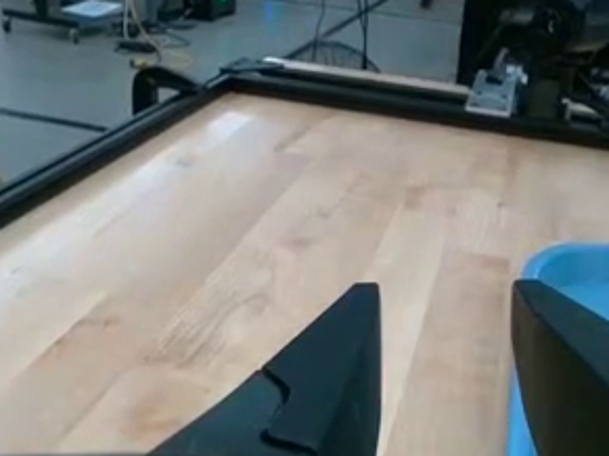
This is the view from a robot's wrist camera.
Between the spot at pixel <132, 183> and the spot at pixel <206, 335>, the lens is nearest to the spot at pixel <206, 335>.
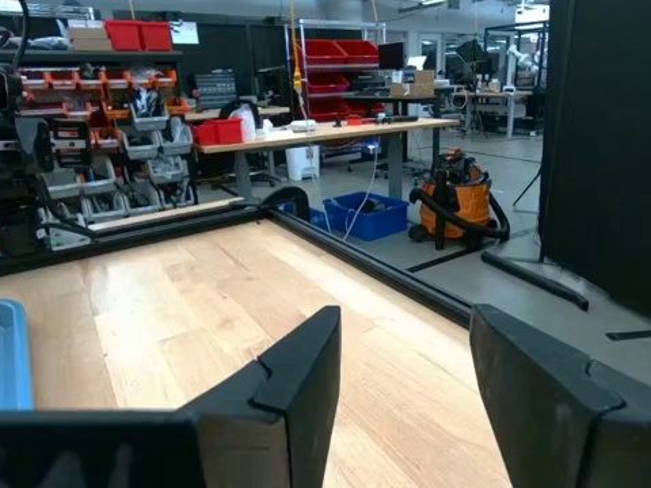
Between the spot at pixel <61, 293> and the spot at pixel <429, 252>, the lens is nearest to the spot at pixel <61, 293>.
